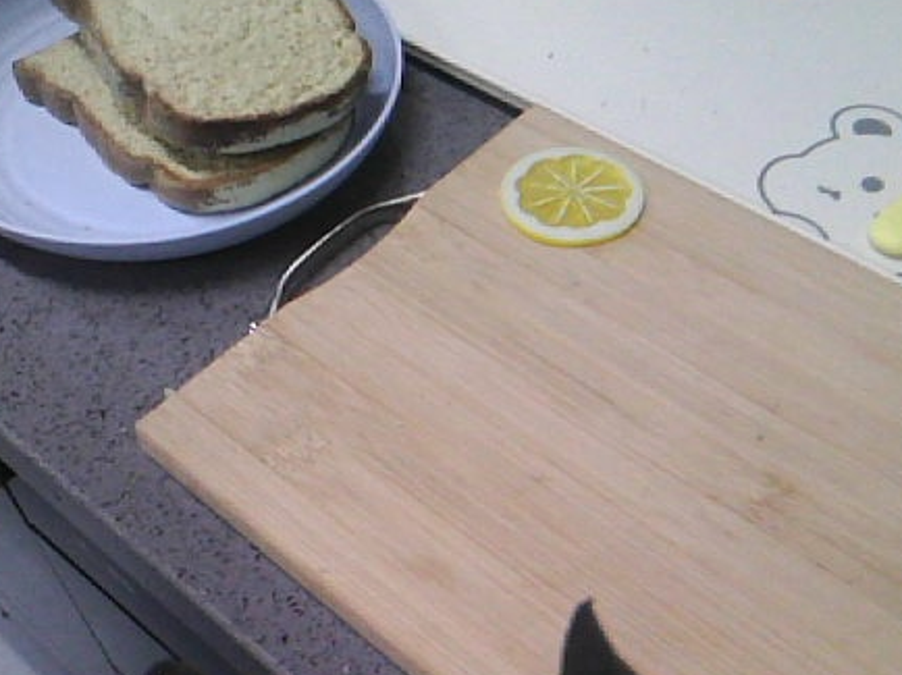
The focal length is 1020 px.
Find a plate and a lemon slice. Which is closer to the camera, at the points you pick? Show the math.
Plate: at (19, 171), depth ≈ 47.5 cm
Lemon slice: at (568, 196), depth ≈ 42.3 cm
Depths: 42.3 < 47.5
Answer: lemon slice
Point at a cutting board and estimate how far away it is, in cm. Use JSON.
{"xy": [697, 424], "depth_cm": 35.8}
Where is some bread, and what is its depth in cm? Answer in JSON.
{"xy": [231, 61], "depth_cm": 43.0}
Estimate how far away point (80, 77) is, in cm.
47.9
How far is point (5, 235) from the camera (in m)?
0.425
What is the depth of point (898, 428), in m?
0.353
